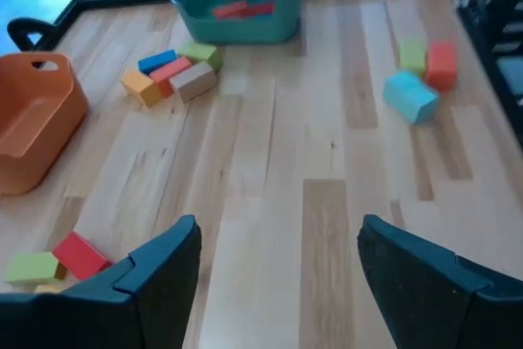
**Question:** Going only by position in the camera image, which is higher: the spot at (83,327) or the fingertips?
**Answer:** In the camera image, the fingertips appear higher than the spot at (83,327).

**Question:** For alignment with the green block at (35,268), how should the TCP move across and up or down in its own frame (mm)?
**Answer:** Shift 237 mm left and 147 mm down.

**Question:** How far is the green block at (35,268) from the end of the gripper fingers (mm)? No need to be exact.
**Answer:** roughly 331 mm

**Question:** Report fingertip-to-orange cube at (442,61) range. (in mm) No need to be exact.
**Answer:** It's 404 mm.

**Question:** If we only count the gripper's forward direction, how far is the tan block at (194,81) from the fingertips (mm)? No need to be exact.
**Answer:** 374 mm along the approach axis.

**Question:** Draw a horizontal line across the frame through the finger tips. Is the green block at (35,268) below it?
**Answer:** Yes.

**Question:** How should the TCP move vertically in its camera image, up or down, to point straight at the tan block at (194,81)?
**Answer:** Go up.

